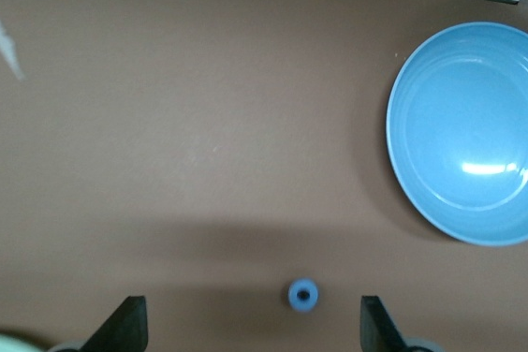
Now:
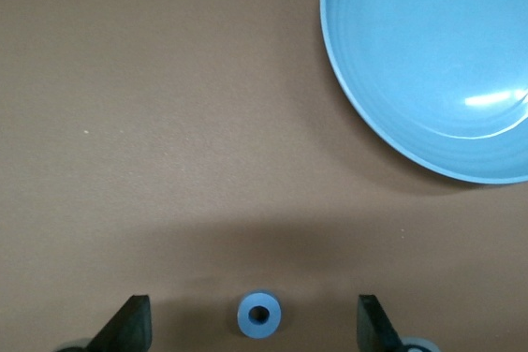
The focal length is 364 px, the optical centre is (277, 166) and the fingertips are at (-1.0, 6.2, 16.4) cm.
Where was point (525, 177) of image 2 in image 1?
[494, 242]
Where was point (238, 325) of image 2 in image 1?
[288, 299]
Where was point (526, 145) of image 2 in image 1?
[499, 221]
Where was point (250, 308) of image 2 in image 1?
[298, 289]
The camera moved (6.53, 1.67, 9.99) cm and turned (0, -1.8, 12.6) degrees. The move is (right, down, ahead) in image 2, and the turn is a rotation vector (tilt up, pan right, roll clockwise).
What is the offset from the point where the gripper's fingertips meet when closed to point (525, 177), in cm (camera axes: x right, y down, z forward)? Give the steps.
In image 1: (494, 242)
Lens distortion: small, but the parallax is too slight for a reliable depth
Estimated depth ≈ 21.3 cm
Right of the camera ≈ 14.7 cm
Down from the camera ≈ 0.7 cm
From the fingertips = (right, down, depth) - fingertips = (14.7, 0.7, 21.3) - (-1.0, 6.2, 16.4) = (15.7, -5.5, 4.9) cm
Between the fingers? no
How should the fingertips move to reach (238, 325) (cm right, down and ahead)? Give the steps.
In image 1: (288, 299)
Lens distortion: small
Without the rotation = (288, 299) rotated by (0, 1.8, -12.6) degrees = (328, 292)
Shift in x = 328 - 238 = 90 px
Pixels from centre = 328 - 277 = 51 px
Depth = (focal length × move right - pixels from centre × move ahead) / shift = (364 × 6.53 - 51 × 9.99) / 90 = (2376.92 - 509.49) / 90 = 1867.43 / 90 = 20.7 cm
Right of the camera = (x - centre x) × depth / focal length = (238 - 277) × 20.7 / 364 = -2.2 cm
Down from the camera = (y - centre y) × depth / focal length = (325 - 166) × 20.7 / 364 = 9.0 cm
From the fingertips = (right, down, depth) - fingertips = (-2.2, 9.0, 20.7) - (-1.0, 6.2, 16.4) = (-1.2, 2.8, 4.3) cm
Between the fingers? no
